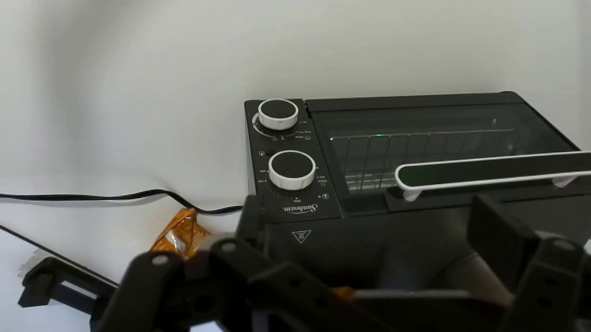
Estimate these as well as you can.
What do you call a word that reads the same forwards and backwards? A palindrome
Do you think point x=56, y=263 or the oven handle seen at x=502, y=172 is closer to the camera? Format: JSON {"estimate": "oven handle seen at x=502, y=172"}
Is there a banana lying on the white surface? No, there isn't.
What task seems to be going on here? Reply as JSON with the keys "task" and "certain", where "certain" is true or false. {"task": "using or reaching toward a countertop appliance", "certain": false}
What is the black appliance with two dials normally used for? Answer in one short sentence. It is a toaster oven, used for toasting, baking or heating food.
